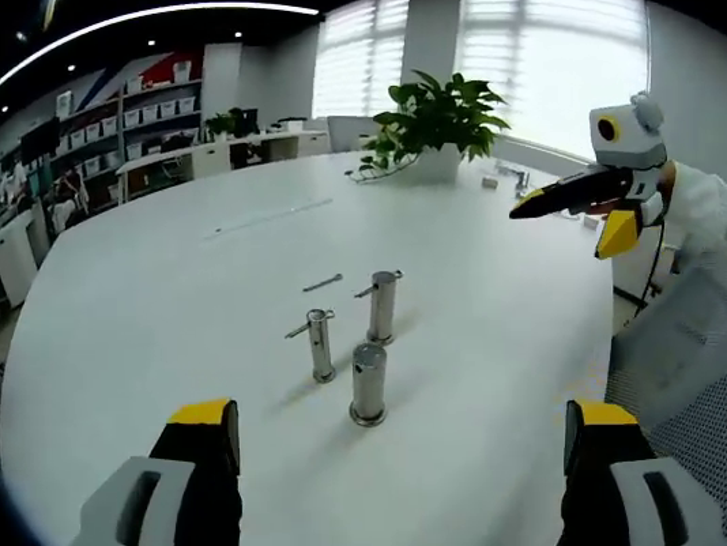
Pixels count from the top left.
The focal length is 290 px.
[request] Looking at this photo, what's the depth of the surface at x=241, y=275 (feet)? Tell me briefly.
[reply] Looks like 1.1 feet.
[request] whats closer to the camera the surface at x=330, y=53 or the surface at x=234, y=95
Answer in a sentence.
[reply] The surface at x=330, y=53 is closer to the camera.
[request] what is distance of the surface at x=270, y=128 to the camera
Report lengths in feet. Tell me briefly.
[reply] Somewhere near 10.6 feet.
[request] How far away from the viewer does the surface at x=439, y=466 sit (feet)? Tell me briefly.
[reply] Close to 0.5 feet.
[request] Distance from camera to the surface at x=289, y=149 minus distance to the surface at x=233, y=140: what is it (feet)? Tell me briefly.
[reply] Around 1.5 feet, I think.
